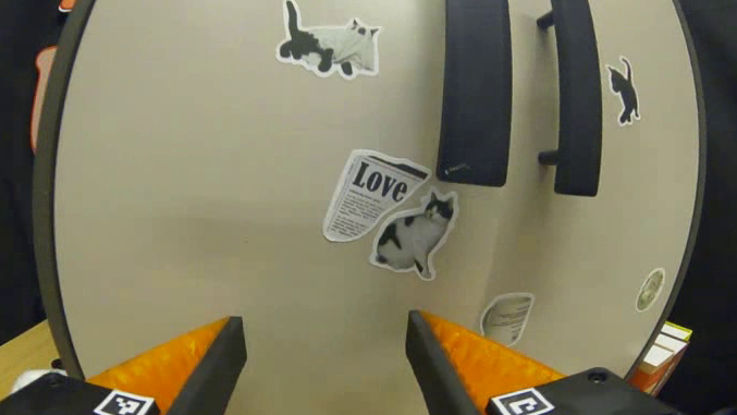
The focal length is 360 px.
range to pixel (207, 62) - 164 mm
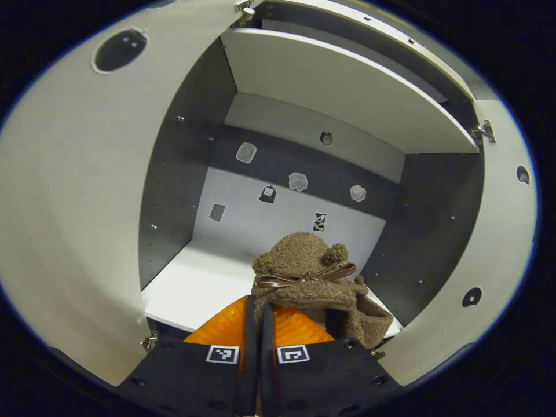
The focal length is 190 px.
range to the held slipper at (307, 272) - 131 mm
